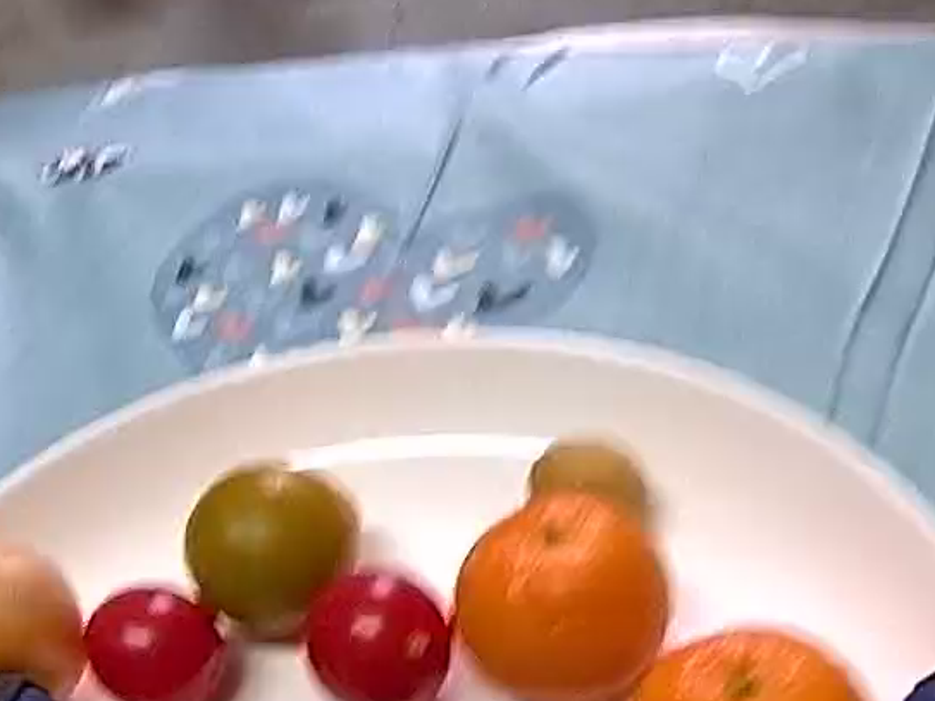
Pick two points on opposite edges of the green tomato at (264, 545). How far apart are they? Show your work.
Physical span ≈ 3.9 cm
Edges: (213, 610), (320, 474)
Span in the image = √((320 − 213)² + (610 − 474)²) = 173 px
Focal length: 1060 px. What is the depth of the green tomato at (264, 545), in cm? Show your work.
Depth = focal length × physical span ÷ span in the image = 1060 × 3.9 ÷ 173 = 23.9 cm
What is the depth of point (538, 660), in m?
0.204
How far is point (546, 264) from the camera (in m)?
0.363
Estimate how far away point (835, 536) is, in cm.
21.9
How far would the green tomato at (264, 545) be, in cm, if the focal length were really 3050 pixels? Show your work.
Depth = focal length × physical span ÷ span in the image = 3050 × 3.9 ÷ 173 = 68.8 cm
